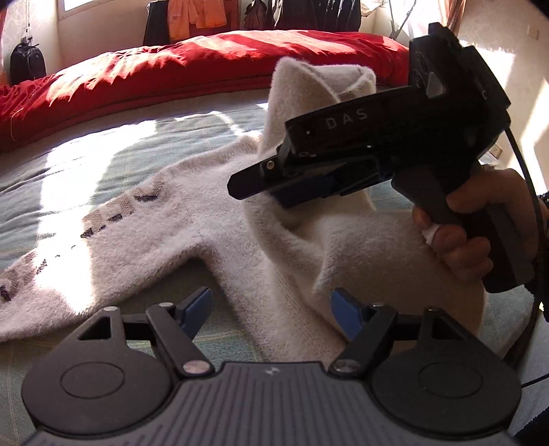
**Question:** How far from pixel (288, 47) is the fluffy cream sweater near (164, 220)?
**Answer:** 700 mm

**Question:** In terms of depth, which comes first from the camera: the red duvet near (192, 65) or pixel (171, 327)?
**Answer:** pixel (171, 327)

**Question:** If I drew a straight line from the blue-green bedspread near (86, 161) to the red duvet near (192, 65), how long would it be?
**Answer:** 391 mm

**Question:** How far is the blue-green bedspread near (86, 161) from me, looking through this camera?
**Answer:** 414 mm

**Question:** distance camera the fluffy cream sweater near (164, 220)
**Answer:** 302 mm

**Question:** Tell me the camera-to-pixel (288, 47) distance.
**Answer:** 660 mm

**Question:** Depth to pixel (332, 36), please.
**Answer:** 826 mm

